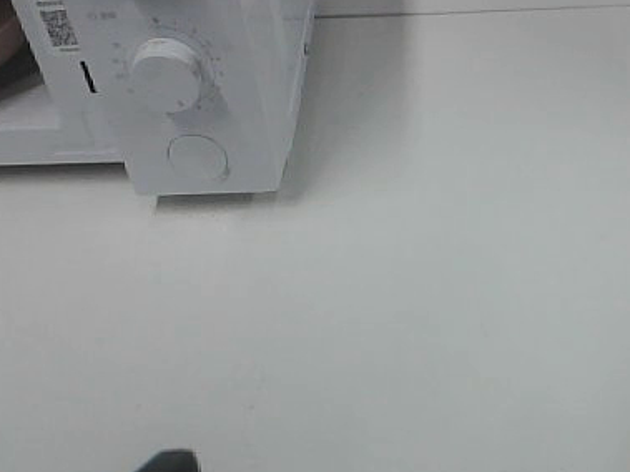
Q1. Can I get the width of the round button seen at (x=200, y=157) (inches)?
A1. 1.3 in

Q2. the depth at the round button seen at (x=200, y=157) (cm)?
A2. 49.1 cm

